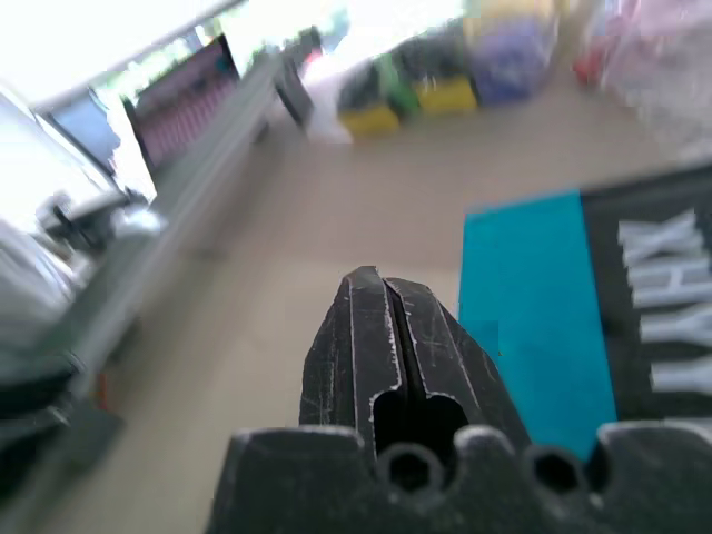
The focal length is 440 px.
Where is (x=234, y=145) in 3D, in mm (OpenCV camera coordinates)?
(-139, -141, 514)

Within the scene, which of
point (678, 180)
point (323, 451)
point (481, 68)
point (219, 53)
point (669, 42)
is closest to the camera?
point (323, 451)

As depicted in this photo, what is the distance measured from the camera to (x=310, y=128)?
1.934ft

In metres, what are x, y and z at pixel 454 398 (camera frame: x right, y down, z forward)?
(0.014, 0.019, 0.063)

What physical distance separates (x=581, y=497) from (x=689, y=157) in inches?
11.69

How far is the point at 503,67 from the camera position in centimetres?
37.2

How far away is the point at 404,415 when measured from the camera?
0.211 feet

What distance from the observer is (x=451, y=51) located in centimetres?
39.3

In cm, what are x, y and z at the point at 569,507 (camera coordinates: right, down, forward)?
(2.5, 2.9, 5.2)

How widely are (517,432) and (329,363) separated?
29mm

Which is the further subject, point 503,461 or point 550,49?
point 550,49

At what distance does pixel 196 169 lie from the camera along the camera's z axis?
0.475 m

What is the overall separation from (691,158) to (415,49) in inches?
9.87

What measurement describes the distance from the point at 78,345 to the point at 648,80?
0.459 m

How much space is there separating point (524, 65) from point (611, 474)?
1.269 ft

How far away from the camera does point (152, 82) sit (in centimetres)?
90.2

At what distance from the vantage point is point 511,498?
0.053 metres

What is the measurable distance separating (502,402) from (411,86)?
1.413 feet

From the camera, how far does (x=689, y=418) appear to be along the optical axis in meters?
0.118

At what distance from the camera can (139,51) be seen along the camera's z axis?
40.90 inches

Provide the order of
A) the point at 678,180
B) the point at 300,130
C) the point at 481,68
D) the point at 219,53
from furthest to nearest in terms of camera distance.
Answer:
1. the point at 219,53
2. the point at 300,130
3. the point at 481,68
4. the point at 678,180

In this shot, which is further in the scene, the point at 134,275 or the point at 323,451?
the point at 134,275
